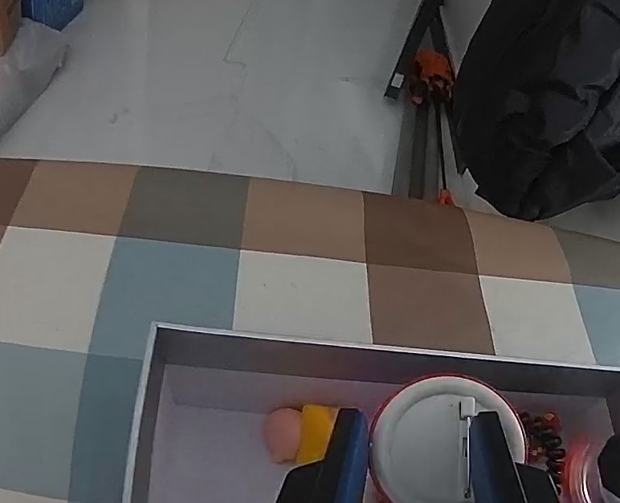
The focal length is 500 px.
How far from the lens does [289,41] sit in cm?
119.5

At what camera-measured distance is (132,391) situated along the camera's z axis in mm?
189

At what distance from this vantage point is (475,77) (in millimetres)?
530

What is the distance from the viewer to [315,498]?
0.269 feet

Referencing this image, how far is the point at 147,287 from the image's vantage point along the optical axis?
220 mm

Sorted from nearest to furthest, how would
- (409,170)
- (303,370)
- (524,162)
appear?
1. (303,370)
2. (524,162)
3. (409,170)

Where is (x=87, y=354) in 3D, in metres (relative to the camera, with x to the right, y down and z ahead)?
(-0.097, 0.040, 0.194)

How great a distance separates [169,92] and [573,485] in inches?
39.96

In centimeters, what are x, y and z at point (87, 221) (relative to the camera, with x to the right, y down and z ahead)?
(-11.4, -1.8, 23.6)

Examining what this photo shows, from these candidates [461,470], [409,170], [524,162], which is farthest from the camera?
[409,170]

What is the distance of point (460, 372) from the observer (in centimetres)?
16.0

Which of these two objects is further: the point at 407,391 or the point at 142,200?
the point at 142,200

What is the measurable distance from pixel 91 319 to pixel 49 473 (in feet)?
0.23

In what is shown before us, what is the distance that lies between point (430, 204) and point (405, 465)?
0.643ft

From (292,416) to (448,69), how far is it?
107.0 centimetres

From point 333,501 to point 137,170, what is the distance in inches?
8.90

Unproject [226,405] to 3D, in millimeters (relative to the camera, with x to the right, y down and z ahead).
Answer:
(-34, 58, 182)

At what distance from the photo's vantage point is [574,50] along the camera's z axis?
0.36 m

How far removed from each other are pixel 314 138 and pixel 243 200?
0.73 m

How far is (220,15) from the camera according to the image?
1225mm

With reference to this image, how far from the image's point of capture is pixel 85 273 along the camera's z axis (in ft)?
0.71

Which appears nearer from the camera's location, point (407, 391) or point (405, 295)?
point (407, 391)

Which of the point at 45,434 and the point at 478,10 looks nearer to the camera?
the point at 45,434
